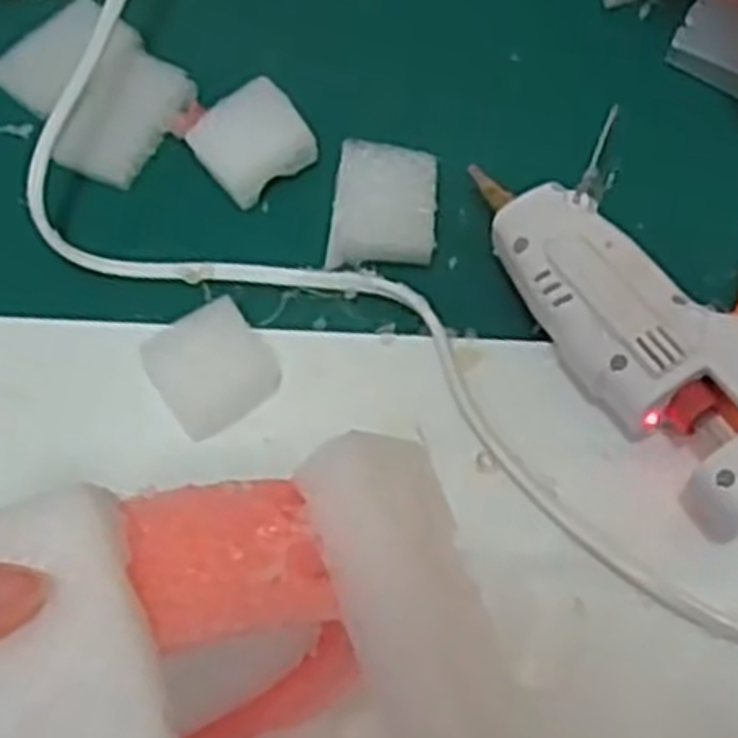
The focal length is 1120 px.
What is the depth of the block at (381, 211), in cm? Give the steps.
Edges: (355, 139), (355, 265)
Physical span ≈ 4.0 cm
Span in pixels = 265 − 139 = 126 px
Depth = focal length × physical span / span in pixels = 1120 × 4.0 / 126 = 35.6 cm
